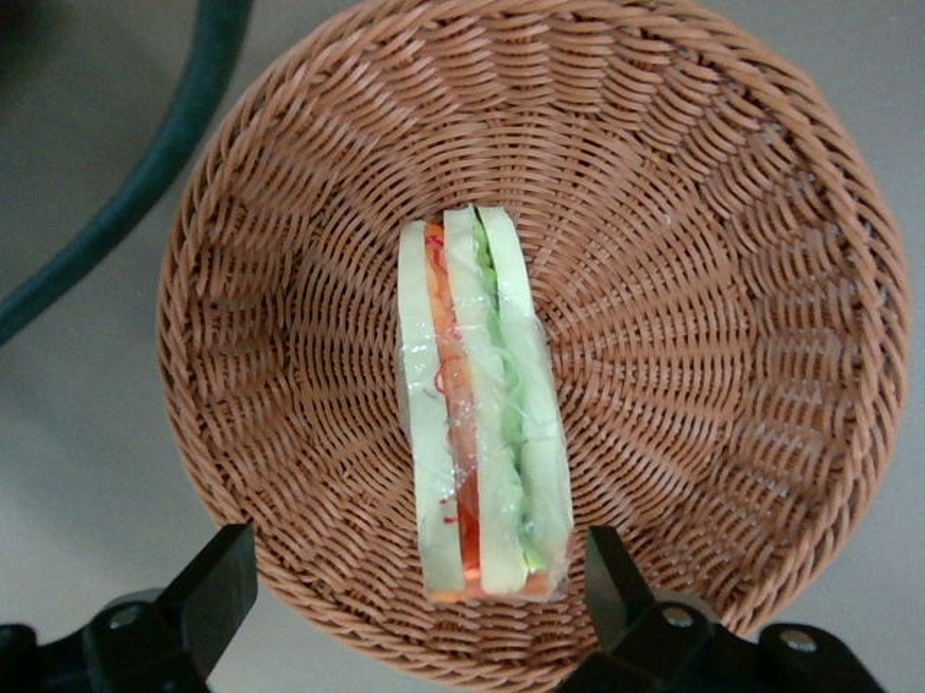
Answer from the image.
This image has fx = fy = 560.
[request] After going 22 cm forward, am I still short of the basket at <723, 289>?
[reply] no
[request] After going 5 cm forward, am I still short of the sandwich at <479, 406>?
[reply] no
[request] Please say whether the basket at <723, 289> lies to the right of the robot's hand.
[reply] yes
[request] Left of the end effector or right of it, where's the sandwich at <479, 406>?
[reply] right
